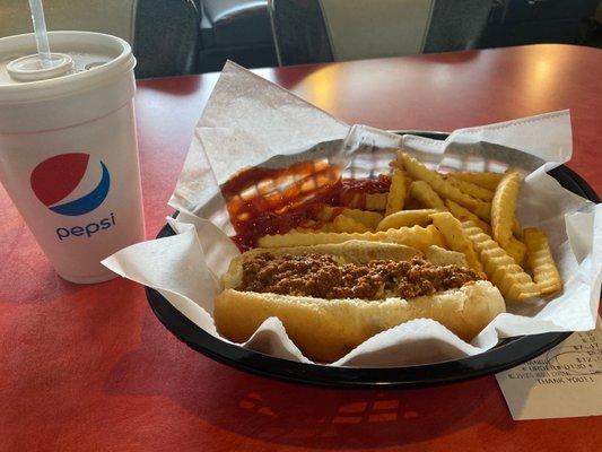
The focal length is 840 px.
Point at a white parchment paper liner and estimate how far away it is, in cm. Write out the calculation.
Pixel: (310, 135)
Edges: (171, 199), (601, 236)
Apparent size = sqrt((601 - 171)^2 + (236 - 199)^2) = 432 px
Actual size ≈ 25.6 cm
Depth = focal length * actual size / apparent size = 840 * 25.6 / 432 = 49.8 cm
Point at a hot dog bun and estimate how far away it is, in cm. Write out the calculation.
Pixel: (354, 316)
Edges: (216, 321), (503, 310)
Apparent size = sqrt((503 - 216)^2 + (321 - 310)^2) = 287 px
Actual size ≈ 14.1 cm
Depth = focal length * actual size / apparent size = 840 * 14.1 / 287 = 41.3 cm
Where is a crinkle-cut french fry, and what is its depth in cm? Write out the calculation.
Pixel: (382, 236)
Edges: (258, 241), (441, 236)
Apparent size = sqrt((441 - 258)^2 + (241 - 236)^2) = 183 px
Actual size ≈ 9.9 cm
Depth = focal length * actual size / apparent size = 840 * 9.9 / 183 = 45.4 cm
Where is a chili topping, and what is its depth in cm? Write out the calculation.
Pixel: (349, 278)
Edges: (243, 274), (480, 278)
Apparent size = sqrt((480 - 243)^2 + (278 - 274)^2) = 237 px
Actual size ≈ 12.1 cm
Depth = focal length * actual size / apparent size = 840 * 12.1 / 237 = 42.9 cm
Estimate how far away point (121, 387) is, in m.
0.404
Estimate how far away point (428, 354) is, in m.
0.388
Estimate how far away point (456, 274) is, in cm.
43.1
